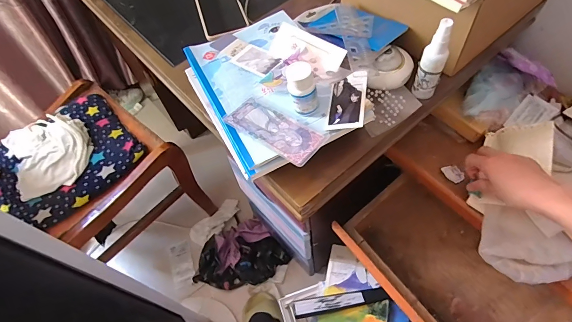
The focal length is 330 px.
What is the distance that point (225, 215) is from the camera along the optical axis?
124.4cm

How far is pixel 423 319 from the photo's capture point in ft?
1.837

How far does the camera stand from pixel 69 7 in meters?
1.306

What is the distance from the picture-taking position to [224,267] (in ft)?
3.573

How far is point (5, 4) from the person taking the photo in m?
1.188

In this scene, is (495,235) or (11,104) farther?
(11,104)

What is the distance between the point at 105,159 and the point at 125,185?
108 mm

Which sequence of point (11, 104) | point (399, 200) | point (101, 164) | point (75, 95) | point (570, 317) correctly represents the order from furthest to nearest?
point (11, 104)
point (75, 95)
point (101, 164)
point (399, 200)
point (570, 317)

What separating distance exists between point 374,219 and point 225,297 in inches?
25.11

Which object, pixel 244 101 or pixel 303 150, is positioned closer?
pixel 303 150

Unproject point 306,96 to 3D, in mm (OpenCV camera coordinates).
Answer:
(25, -79, 408)

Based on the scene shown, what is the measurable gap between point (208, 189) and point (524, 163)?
1.055 meters

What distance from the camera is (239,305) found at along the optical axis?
1.089 m

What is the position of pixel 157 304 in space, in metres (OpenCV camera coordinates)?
(-0.280, 0.312, 0.720)

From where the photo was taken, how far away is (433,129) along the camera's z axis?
633 mm

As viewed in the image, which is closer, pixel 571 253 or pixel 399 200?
pixel 571 253

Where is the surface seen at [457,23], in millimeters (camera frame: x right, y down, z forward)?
(229, -184, 441)

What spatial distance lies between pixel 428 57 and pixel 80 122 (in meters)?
0.950

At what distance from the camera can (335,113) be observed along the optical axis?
16.56 inches

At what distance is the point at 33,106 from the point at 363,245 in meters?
1.528

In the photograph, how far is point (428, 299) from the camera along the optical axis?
65.5cm

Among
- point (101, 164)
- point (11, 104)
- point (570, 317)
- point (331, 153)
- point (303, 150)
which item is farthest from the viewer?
point (11, 104)

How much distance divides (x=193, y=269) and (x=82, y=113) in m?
0.620
